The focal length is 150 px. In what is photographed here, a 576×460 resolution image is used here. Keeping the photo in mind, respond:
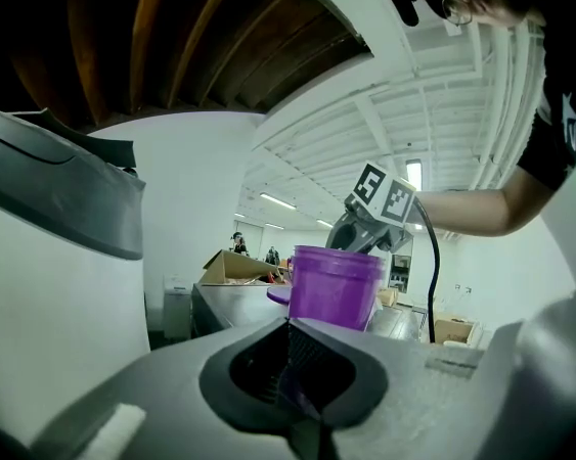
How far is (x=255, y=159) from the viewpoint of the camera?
2.728 m

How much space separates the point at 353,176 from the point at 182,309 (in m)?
3.149

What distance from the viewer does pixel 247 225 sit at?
5.065 meters

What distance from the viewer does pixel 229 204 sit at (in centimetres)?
153.5

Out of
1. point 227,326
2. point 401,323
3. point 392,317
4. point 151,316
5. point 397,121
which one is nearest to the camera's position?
point 227,326

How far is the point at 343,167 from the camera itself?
8.460 feet

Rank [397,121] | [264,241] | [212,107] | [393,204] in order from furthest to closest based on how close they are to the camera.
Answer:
[264,241] → [397,121] → [212,107] → [393,204]

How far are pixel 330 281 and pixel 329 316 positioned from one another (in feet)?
0.163

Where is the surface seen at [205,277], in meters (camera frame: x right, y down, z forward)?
(-0.532, 0.300, 0.890)

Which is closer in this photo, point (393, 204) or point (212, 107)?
point (393, 204)

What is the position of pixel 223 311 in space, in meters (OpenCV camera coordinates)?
(-0.136, 0.170, 0.286)

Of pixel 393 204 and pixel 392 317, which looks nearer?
pixel 393 204

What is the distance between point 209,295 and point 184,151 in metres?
1.315

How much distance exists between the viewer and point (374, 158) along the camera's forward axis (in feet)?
7.006

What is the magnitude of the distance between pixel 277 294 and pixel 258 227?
5.002m

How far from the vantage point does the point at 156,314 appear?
99.6 cm

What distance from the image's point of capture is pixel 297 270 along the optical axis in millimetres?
229

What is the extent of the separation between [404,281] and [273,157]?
5.336 metres

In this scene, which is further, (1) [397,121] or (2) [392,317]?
(1) [397,121]

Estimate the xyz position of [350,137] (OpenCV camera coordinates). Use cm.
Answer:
(83.2, -125.2, 185.2)

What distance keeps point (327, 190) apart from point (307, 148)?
5.078 ft

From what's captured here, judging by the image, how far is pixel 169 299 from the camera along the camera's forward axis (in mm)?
685

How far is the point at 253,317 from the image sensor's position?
0.950ft
